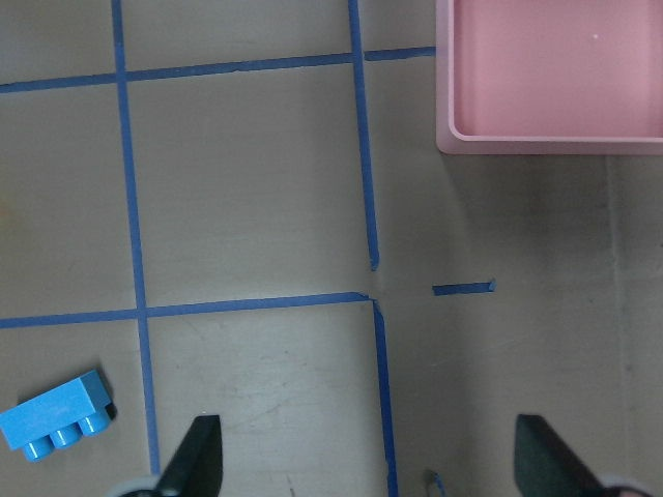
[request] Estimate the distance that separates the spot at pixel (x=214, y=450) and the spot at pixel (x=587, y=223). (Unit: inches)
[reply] 17.8 inches
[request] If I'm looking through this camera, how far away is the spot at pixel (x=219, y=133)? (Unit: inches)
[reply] 19.1 inches
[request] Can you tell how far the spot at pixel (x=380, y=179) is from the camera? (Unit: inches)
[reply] 19.0 inches
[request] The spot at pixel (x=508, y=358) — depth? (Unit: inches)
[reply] 18.9 inches
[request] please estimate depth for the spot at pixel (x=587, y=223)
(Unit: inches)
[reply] 18.8 inches
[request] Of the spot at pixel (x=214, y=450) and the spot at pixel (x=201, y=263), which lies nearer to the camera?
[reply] the spot at pixel (x=214, y=450)
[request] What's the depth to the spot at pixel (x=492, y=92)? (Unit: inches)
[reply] 18.7 inches
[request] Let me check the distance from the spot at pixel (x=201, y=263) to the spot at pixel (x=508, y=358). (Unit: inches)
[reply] 12.7 inches
